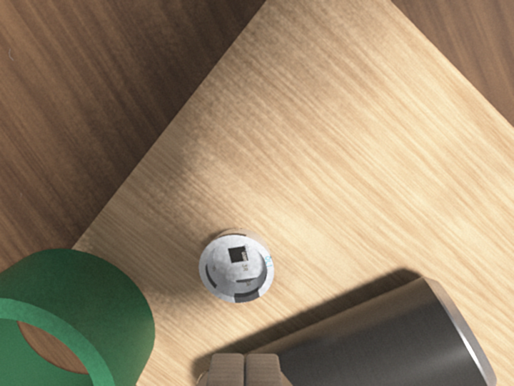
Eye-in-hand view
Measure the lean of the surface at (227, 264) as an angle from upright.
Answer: About 90°
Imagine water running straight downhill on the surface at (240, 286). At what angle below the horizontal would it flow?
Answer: About 80°
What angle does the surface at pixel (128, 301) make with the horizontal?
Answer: About 90°
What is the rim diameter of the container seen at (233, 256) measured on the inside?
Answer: About 3.1cm
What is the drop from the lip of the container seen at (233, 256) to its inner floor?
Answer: About 1.1cm
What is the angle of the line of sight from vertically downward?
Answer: About 18°
